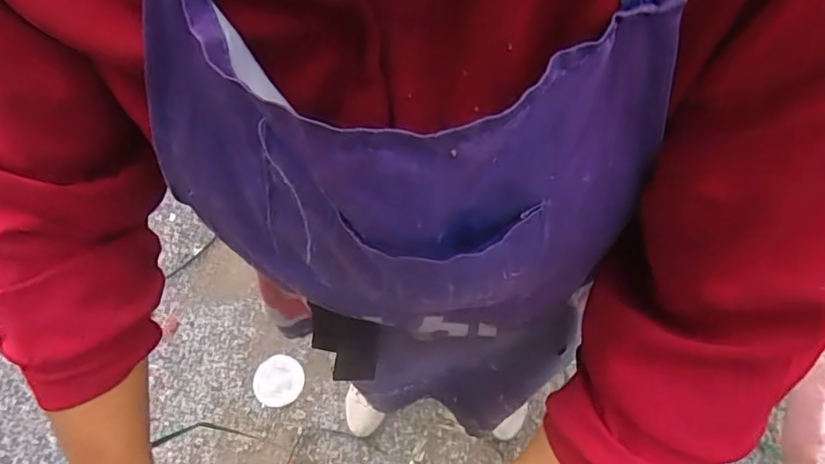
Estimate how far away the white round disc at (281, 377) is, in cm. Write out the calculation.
Edges: (278, 354), (278, 408)
True size ≈ 12.8 cm
Size in pixels = 408 - 354 = 54 px
Focal length ≈ 570 px
Depth = focal length * true size / size in pixels = 570 * 12.8 / 54 = 135.1 cm
